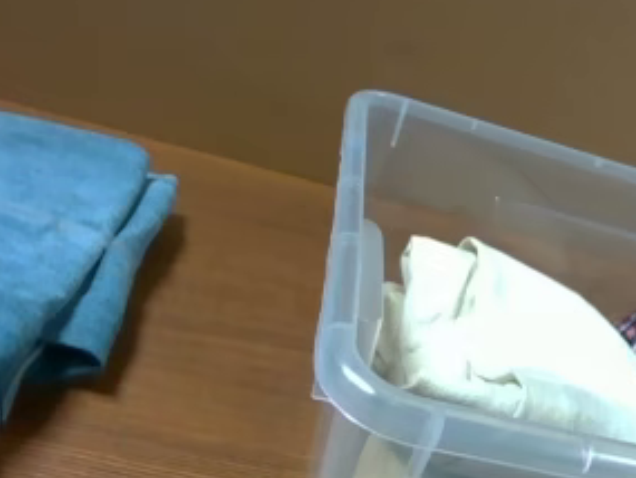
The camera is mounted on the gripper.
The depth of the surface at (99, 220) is 41.0 cm.
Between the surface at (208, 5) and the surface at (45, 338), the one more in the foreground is the surface at (45, 338).
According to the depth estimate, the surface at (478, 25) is 54.9 cm from the camera.
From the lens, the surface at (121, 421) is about 33.6 cm away.
